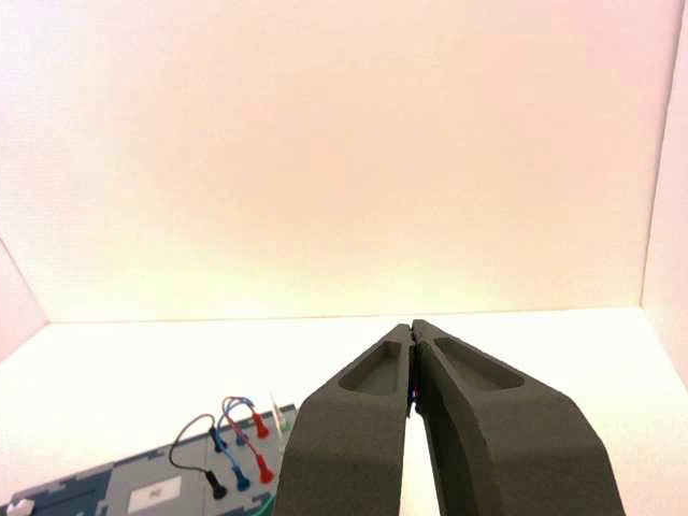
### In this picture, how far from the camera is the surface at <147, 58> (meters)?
0.668 m

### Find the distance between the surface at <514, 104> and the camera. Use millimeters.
576 mm

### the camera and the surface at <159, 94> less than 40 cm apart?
Nope

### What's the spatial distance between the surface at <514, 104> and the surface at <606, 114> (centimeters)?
11.7 cm

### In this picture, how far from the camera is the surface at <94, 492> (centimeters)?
48.6 cm

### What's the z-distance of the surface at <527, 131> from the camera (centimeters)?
58.7 cm

